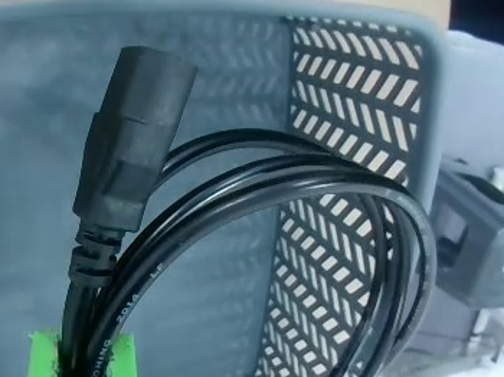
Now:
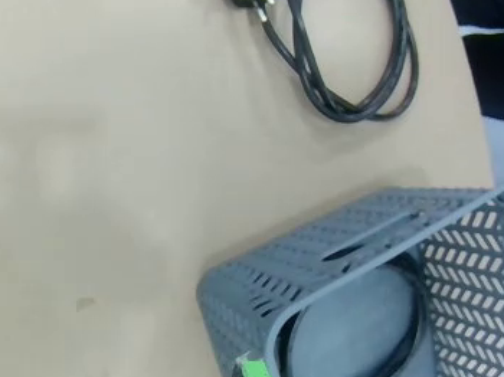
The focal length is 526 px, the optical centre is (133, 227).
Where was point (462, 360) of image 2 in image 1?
[301, 291]
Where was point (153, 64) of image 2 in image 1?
out of view
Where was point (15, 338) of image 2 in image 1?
out of view
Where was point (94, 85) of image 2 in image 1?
out of view
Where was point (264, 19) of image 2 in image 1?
out of view
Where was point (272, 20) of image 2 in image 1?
out of view
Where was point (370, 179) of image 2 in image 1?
out of view
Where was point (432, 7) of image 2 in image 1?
out of view
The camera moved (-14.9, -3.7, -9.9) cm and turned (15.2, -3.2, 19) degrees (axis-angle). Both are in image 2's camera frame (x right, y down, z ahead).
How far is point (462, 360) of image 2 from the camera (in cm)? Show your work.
Match in image 1: (301, 291)
Lens distortion: too large to triangulate
Depth by eye ≈ 39.4 cm
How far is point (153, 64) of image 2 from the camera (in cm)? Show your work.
Match in image 1: out of view, so can't triangulate
Depth by eye ≈ 34.4 cm
